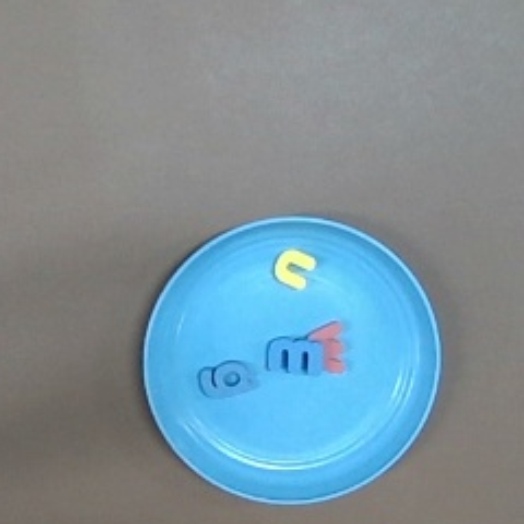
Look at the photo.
[INFO] width of the blue plate (millimeters): 197
